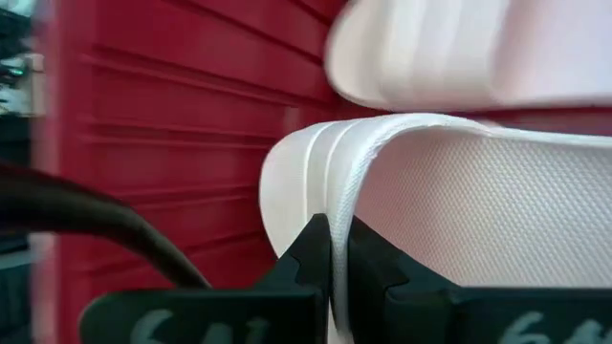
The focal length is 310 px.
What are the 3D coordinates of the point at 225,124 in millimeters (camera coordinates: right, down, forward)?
(-47, -29, 176)

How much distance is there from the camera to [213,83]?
0.167 m

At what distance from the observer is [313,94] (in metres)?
0.229

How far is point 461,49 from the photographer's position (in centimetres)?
15.9

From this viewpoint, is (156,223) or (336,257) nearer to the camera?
(336,257)

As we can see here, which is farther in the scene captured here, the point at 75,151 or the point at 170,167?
the point at 170,167

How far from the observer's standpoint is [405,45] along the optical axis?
181 millimetres

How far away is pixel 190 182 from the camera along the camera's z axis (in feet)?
0.538

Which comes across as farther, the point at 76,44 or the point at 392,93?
the point at 392,93

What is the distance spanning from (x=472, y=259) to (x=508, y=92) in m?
0.102

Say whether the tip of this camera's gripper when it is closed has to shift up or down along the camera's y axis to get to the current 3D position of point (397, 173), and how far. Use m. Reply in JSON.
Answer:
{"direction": "up", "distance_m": 0.020}

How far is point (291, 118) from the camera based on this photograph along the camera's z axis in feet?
0.704

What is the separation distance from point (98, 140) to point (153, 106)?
0.028 metres

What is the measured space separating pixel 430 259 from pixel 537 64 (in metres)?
0.126

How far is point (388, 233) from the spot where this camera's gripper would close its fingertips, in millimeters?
38

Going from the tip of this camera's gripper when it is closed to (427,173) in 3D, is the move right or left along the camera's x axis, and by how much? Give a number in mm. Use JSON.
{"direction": "right", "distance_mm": 39}

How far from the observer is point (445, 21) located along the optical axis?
163 mm

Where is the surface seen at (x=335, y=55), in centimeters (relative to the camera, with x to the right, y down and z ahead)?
(2.0, -8.9, 23.0)

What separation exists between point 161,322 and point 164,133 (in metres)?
0.133

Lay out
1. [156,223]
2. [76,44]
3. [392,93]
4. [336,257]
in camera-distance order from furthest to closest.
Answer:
[392,93] > [156,223] > [76,44] > [336,257]

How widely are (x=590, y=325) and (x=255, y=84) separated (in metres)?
0.181

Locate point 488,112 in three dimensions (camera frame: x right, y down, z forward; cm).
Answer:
(10.8, -3.8, 18.5)

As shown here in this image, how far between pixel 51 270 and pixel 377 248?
0.423 feet

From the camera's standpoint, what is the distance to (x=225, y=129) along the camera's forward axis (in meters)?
0.176

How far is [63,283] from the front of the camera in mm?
123

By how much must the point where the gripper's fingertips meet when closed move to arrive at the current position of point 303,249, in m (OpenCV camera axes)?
(-0.011, -0.001, -0.034)

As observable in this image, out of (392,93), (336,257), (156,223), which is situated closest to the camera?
(336,257)
